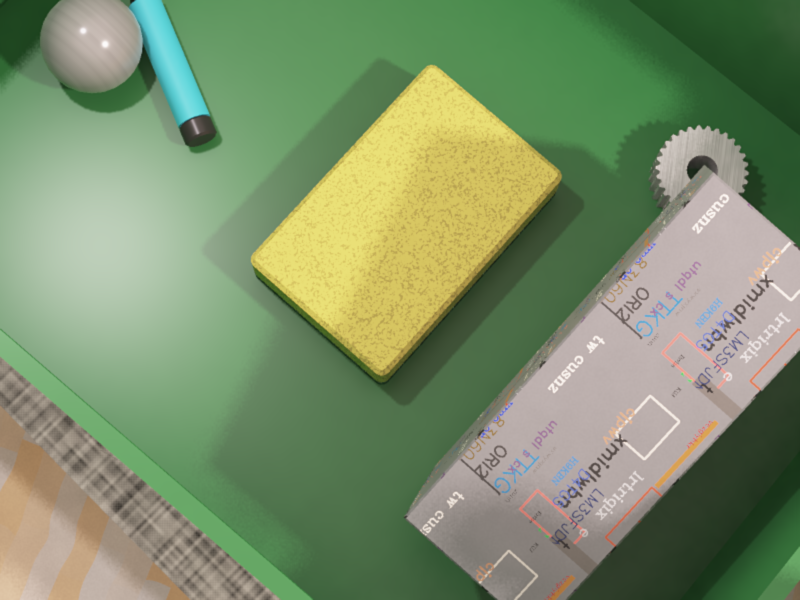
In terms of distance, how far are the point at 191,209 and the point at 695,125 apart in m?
0.221

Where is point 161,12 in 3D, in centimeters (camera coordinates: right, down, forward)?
(-10.3, -12.4, 76.4)

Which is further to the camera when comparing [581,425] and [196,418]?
[196,418]

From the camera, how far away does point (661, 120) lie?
770mm

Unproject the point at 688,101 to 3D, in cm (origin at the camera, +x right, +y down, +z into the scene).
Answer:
(12.6, -8.7, 77.2)

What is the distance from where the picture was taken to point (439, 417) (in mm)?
744

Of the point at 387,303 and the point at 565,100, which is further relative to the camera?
the point at 565,100

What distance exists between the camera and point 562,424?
62.8 cm

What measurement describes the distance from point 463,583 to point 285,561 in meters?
0.074

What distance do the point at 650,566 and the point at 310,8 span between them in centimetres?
28.2

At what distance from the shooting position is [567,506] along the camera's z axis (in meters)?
0.631

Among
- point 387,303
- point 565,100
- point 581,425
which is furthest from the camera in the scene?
point 565,100

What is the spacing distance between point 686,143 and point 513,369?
12.0cm

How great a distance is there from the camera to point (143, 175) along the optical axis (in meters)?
0.762

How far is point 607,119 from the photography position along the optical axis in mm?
770

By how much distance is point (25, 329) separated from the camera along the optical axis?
749 mm

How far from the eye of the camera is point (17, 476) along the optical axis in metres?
0.740
